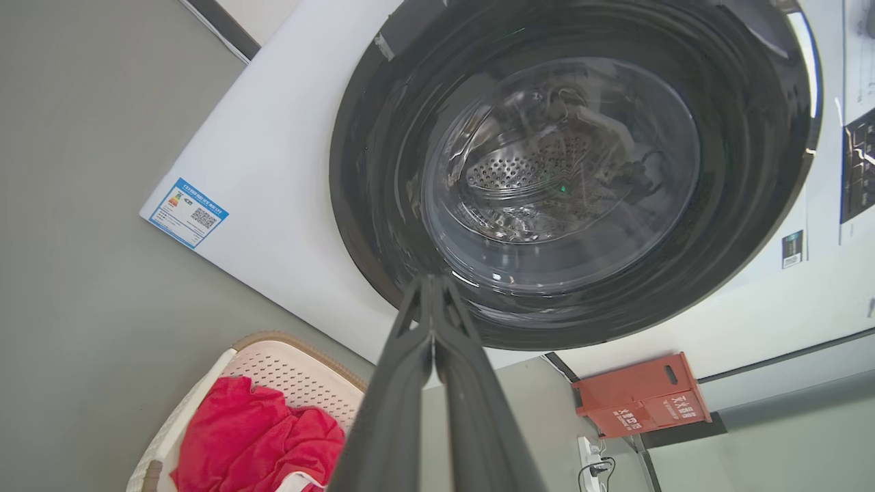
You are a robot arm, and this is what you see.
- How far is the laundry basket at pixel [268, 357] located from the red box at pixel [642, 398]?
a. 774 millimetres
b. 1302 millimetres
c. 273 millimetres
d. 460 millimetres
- b. 1302 millimetres
